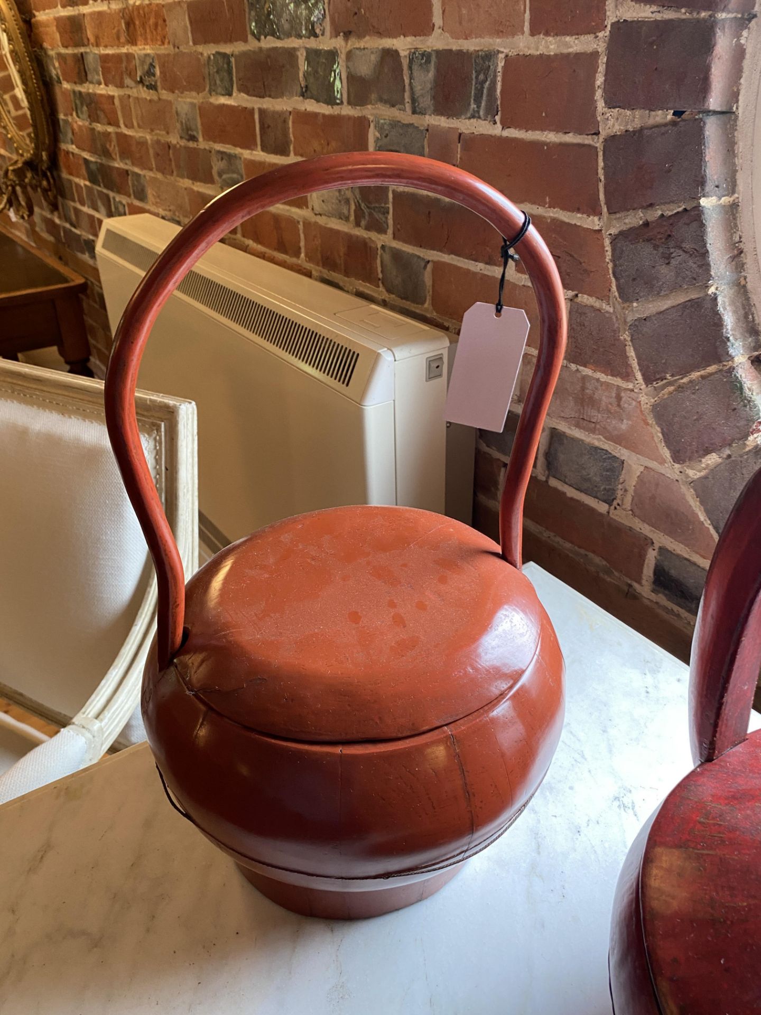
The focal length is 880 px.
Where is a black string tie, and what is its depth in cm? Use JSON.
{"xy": [510, 257], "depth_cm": 51.9}
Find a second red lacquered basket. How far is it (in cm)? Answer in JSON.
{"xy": [349, 634], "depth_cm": 51.0}
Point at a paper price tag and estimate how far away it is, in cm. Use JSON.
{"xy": [486, 367], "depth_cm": 57.8}
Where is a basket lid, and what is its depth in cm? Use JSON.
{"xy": [357, 625], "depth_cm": 51.6}
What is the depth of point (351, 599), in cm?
53.3
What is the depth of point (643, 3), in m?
0.690
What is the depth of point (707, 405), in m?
0.773
